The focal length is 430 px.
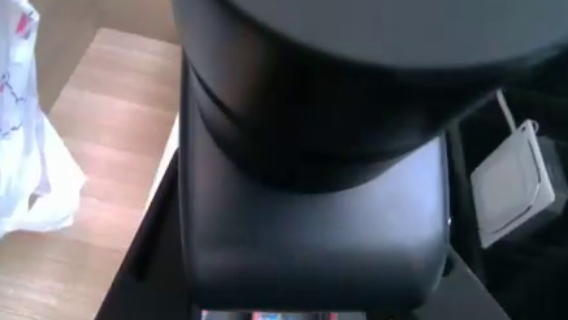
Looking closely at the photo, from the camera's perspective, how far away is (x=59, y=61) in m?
0.70

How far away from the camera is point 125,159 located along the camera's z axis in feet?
2.02

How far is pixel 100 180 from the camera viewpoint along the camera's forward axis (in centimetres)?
57.9

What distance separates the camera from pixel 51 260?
48.3cm

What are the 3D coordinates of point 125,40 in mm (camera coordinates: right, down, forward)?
(-305, -229, 788)

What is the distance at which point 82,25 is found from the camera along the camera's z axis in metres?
0.77

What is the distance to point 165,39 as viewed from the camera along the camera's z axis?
825 mm

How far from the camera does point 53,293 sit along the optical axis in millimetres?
460

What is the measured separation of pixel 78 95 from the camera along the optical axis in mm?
669

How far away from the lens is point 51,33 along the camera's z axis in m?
0.66

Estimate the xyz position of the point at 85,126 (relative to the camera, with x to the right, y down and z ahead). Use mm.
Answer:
(-311, -53, 632)

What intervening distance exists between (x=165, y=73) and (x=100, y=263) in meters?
0.39

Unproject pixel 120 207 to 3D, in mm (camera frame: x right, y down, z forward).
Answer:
(-226, 65, 561)
